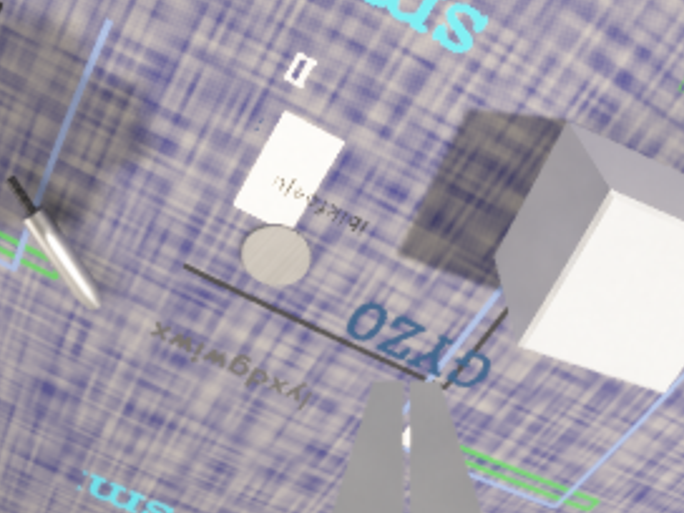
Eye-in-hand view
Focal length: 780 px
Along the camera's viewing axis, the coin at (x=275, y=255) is 25.2 cm out.
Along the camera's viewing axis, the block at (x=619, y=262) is 19.2 cm out.
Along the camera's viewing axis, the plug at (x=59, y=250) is 24.7 cm out.
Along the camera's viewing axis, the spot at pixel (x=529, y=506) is 31.3 cm out.
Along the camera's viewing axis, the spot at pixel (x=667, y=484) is 30.6 cm out.
